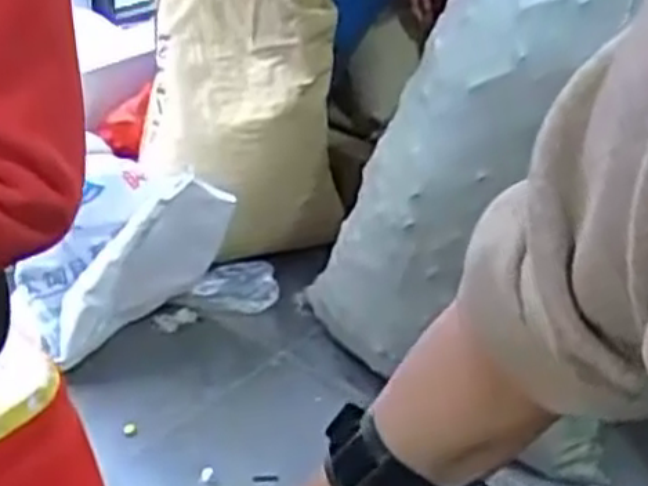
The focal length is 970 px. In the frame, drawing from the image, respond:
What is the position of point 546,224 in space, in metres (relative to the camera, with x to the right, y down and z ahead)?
(0.072, -0.006, 0.321)

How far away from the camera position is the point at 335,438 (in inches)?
18.88

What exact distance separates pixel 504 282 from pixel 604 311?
7.4cm

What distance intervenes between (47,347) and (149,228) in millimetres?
281

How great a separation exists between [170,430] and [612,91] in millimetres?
1246

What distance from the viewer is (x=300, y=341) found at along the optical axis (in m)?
1.673

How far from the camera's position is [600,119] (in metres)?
0.290

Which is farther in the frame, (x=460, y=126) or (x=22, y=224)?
(x=460, y=126)

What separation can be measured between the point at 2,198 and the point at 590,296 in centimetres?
30.2

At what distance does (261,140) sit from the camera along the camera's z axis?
5.453ft

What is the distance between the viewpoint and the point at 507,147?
1.233m

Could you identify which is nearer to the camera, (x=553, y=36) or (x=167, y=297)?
(x=553, y=36)

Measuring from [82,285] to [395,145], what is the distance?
1.935 feet

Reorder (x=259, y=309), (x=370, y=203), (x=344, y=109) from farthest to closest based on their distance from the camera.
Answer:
(x=344, y=109) → (x=259, y=309) → (x=370, y=203)

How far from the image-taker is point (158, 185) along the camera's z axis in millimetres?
1619

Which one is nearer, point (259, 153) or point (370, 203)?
point (370, 203)

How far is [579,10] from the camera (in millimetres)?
1160

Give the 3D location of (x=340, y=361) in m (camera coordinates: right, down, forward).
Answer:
(0.026, 0.191, 1.581)

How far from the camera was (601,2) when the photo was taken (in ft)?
3.791

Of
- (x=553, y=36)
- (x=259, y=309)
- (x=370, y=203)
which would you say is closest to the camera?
(x=553, y=36)

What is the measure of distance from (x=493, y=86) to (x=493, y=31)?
7.0cm

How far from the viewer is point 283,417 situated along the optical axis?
4.969 ft

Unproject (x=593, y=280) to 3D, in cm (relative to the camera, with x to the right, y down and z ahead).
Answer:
(8.3, 1.2, 30.7)
